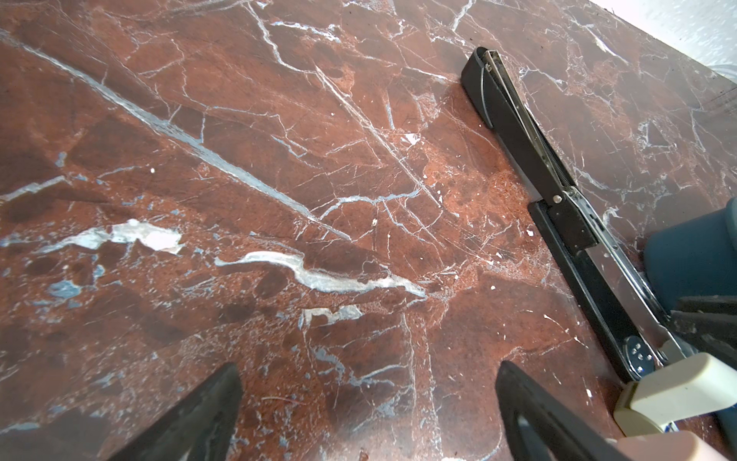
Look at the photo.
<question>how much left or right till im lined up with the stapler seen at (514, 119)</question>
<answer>12.9 centimetres to the right</answer>
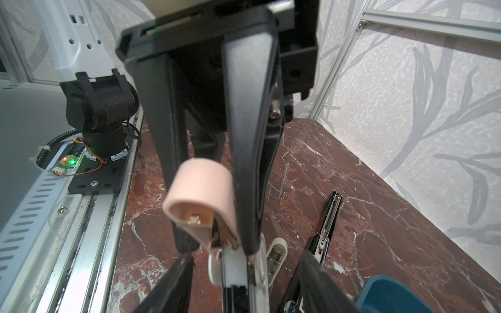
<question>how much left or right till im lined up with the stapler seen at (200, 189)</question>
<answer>1.3 centimetres to the left</answer>
